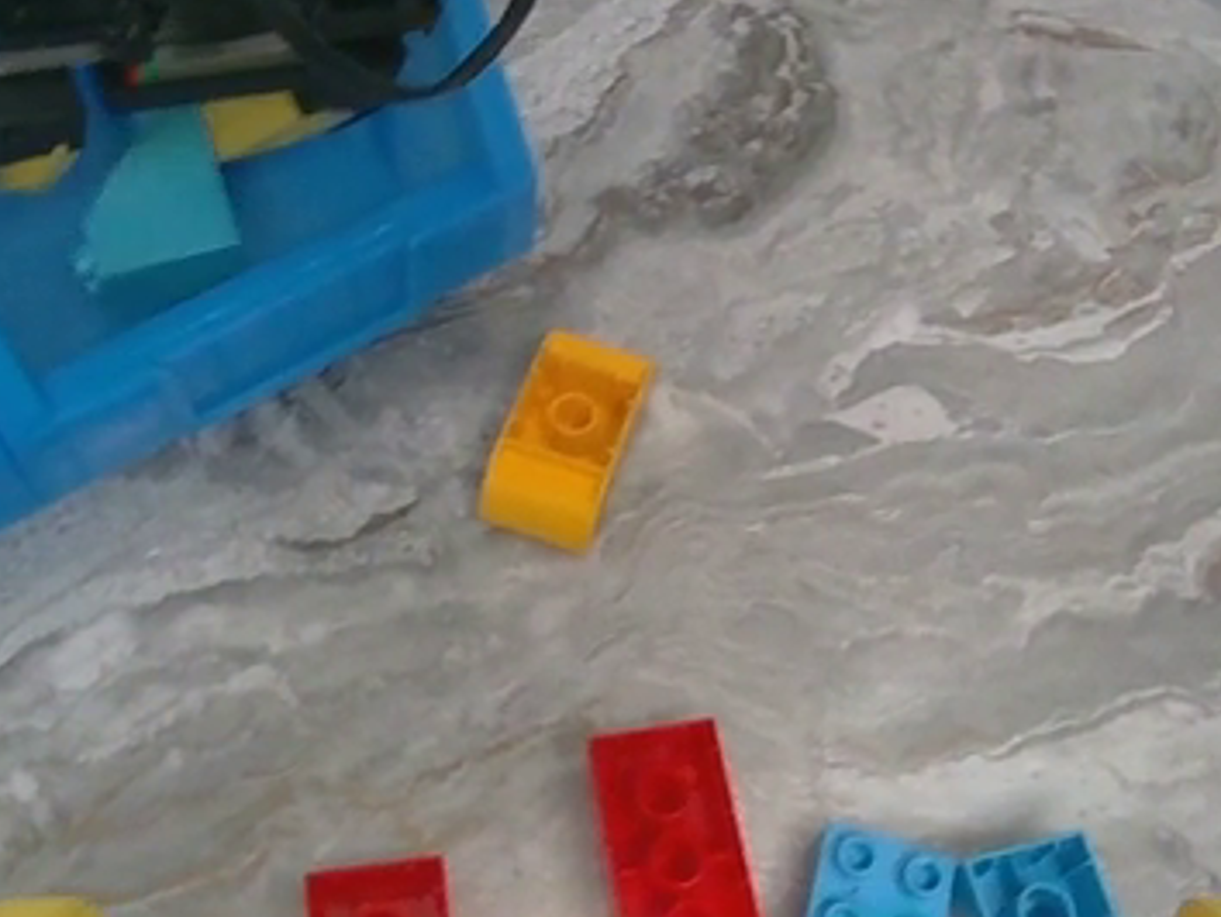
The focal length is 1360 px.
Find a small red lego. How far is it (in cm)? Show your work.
Pixel: (688, 911)
Edge pixels: (612, 877), (744, 851)
Size in pixels = √((744 − 612)² + (877 − 851)²) = 135 px
Actual size ≈ 3.1 cm
Depth = focal length × actual size ÷ size in pixels = 1360 × 3.1 ÷ 135 = 31.2 cm
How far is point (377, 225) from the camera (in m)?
0.354
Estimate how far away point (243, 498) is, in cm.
37.4
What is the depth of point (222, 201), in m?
0.366
